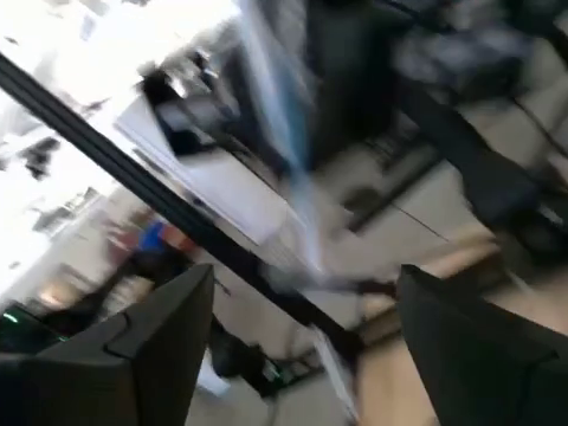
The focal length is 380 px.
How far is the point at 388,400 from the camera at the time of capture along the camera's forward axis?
0.59 m

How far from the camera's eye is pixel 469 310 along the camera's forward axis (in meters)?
0.08

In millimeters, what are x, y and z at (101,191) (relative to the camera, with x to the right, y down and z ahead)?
(-2259, -271, 4632)

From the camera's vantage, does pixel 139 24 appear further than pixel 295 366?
Yes

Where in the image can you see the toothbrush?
(275, 107)

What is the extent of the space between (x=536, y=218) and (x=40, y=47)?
4.02 metres

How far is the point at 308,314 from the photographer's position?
677mm

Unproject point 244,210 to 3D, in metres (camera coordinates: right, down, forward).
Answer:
(-0.475, -0.035, 4.539)

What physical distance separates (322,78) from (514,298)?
0.51 metres

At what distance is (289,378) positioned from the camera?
0.82 m

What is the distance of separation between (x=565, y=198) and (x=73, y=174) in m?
4.41

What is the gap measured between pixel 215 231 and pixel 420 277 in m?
0.54

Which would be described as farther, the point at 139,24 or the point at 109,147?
the point at 139,24

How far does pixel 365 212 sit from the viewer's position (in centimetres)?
96.5

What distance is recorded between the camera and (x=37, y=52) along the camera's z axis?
10.822ft

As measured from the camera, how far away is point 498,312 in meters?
0.08

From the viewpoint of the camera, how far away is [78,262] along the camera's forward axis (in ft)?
14.67

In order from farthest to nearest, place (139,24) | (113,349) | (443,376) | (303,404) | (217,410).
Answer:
(139,24), (217,410), (303,404), (443,376), (113,349)
